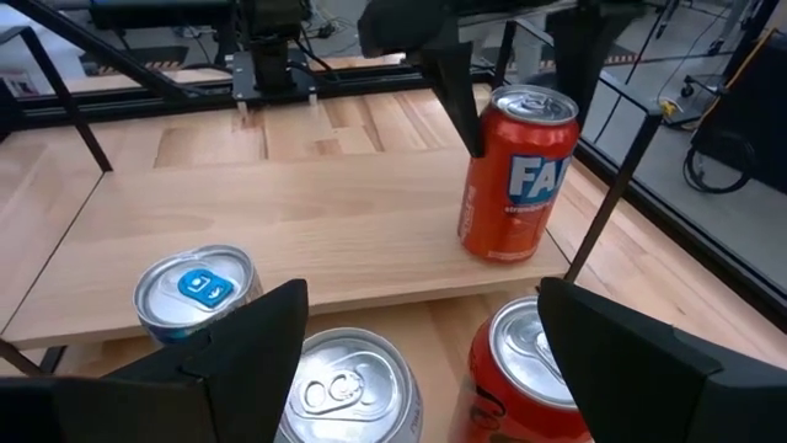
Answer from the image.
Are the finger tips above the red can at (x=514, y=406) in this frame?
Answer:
Yes.
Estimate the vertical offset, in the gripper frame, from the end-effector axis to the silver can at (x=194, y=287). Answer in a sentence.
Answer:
The up/down offset of the silver can at (x=194, y=287) from the tool axis, in gripper coordinates, is 30 millimeters down.
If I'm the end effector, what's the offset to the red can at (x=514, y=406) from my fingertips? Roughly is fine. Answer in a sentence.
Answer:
The TCP reaches the red can at (x=514, y=406) after a tool-frame translation of 39 millimeters right, 68 millimeters down and 26 millimeters forward.
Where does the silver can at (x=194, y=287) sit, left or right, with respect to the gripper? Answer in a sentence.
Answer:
With respect to the fingers, the silver can at (x=194, y=287) is located on the left.
